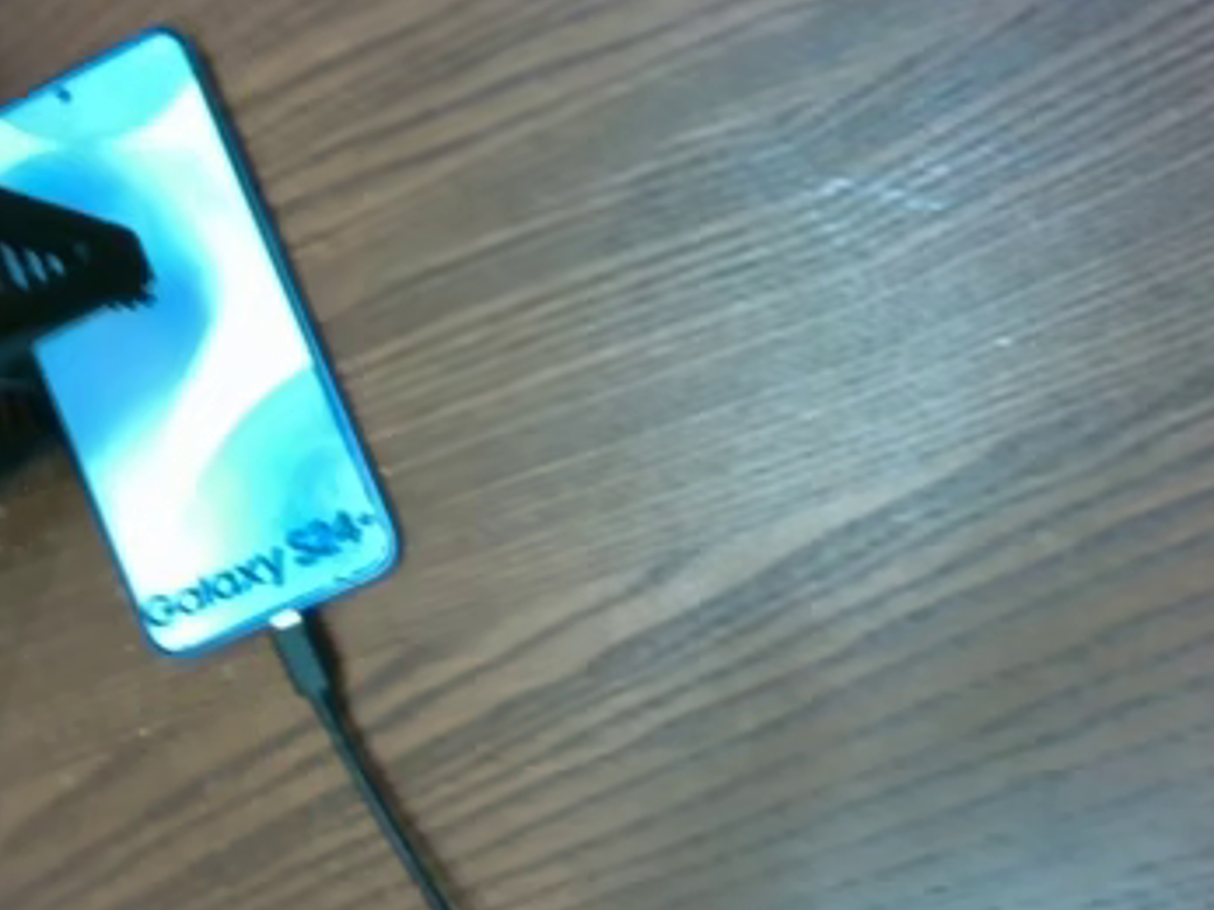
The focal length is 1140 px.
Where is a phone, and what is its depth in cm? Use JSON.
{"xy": [194, 386], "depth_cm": 30.7}
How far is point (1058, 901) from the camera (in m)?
0.270
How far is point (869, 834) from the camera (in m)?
0.280
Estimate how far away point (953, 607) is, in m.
0.269
